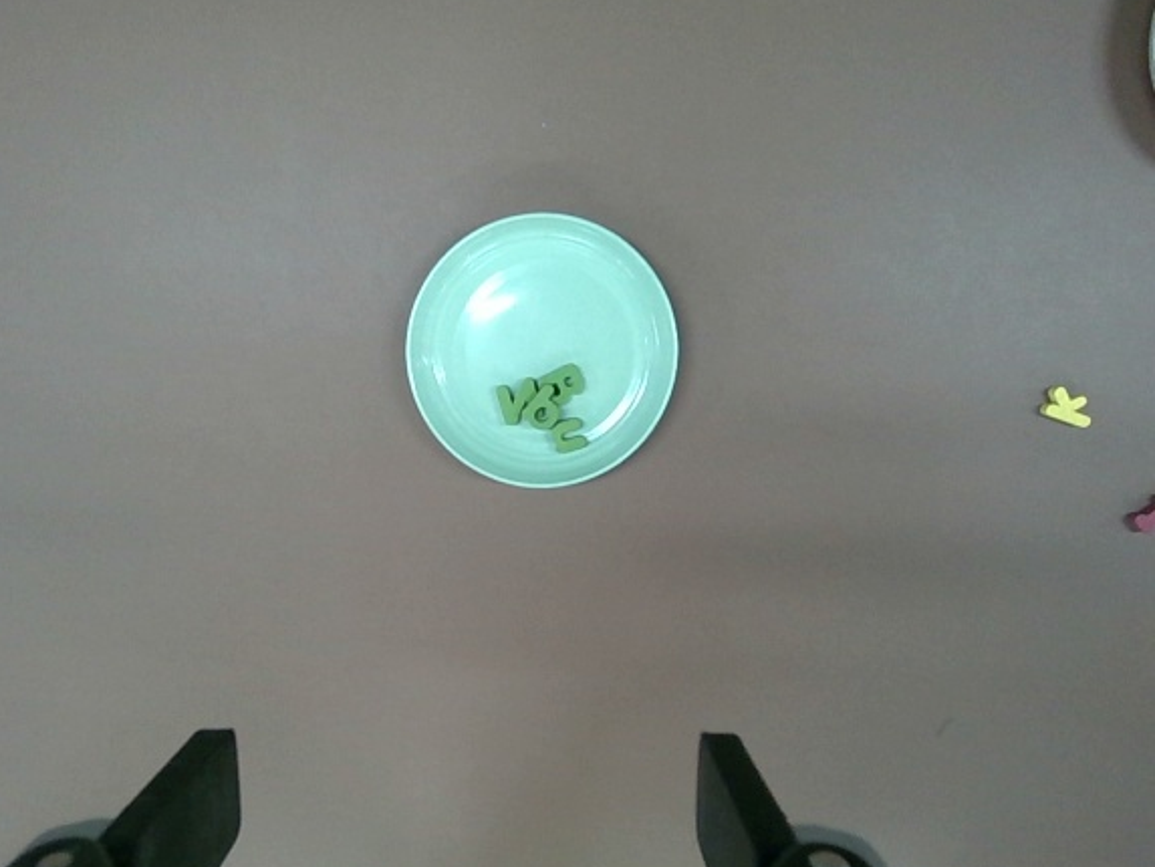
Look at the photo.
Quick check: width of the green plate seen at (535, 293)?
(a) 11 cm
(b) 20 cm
b
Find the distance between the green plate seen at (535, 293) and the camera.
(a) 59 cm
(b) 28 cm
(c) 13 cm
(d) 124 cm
a
